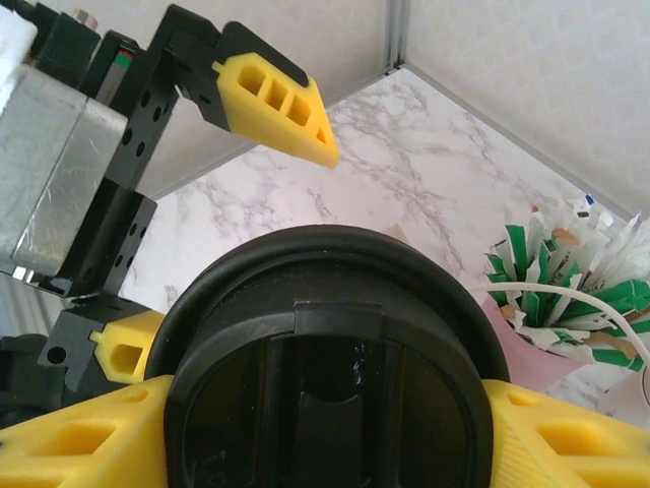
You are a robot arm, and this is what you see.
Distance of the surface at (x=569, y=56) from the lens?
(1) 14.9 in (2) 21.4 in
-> (2)
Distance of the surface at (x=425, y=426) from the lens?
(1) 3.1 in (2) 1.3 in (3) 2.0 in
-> (1)
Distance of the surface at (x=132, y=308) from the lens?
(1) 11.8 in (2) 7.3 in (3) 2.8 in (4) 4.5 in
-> (2)
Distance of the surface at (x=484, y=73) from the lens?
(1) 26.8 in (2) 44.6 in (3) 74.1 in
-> (1)
